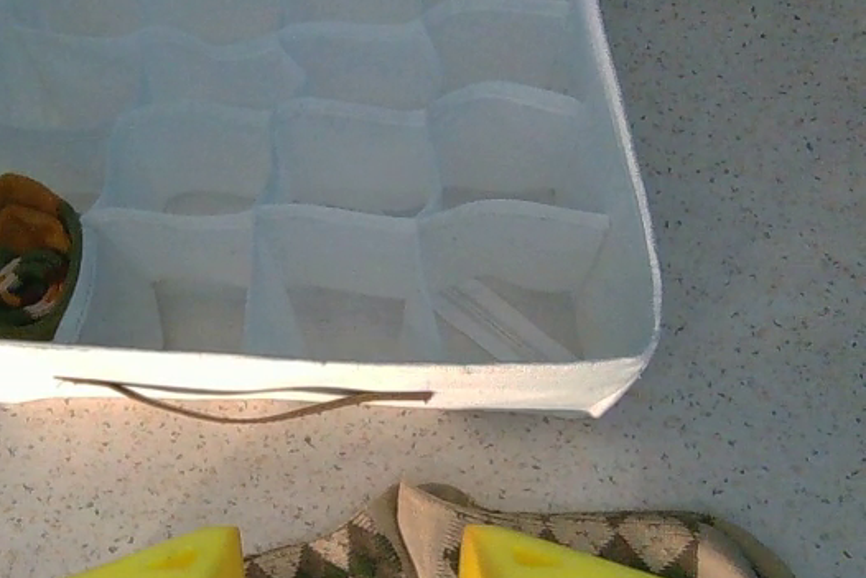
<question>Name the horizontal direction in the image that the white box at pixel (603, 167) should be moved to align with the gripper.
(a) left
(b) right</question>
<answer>(a)</answer>
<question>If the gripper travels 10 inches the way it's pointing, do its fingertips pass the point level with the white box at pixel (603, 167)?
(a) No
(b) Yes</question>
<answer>(b)</answer>
